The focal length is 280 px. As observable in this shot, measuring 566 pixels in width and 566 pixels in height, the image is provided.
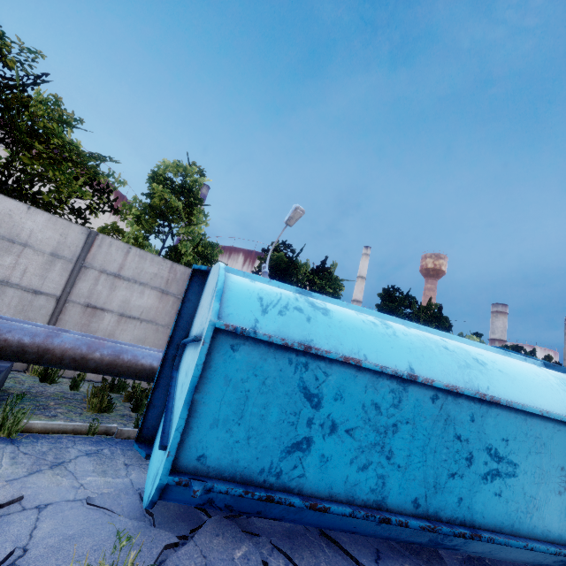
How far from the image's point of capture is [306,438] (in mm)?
2686

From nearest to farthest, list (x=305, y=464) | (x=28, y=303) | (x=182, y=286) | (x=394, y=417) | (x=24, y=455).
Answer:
(x=305, y=464), (x=394, y=417), (x=24, y=455), (x=28, y=303), (x=182, y=286)

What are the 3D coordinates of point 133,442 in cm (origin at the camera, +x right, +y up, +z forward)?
(-216, -232, 411)

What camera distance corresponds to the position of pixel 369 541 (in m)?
3.37

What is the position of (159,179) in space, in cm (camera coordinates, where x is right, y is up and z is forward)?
(-641, 536, 1471)

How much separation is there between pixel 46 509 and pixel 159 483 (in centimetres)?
123

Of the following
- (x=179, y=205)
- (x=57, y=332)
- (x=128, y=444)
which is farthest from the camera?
(x=179, y=205)

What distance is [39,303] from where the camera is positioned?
268 inches

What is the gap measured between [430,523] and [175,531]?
8.05 feet

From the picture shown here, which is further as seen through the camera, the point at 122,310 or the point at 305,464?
the point at 122,310

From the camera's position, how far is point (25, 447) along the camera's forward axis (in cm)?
351

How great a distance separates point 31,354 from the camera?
446cm

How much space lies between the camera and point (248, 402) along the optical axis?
8.61ft

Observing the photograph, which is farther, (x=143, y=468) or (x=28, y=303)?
(x=28, y=303)

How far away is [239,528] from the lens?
9.32ft

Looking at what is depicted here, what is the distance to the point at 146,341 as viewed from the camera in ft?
26.7

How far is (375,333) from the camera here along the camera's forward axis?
3223 mm

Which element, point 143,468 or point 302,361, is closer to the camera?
point 302,361

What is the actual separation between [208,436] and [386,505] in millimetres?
1860

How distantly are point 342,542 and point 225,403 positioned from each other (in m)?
2.19

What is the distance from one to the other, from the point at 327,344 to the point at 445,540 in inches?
94.5

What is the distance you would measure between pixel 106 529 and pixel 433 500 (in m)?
3.10

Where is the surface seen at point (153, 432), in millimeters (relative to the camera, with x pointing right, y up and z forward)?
(-1937, -2241, 4230)
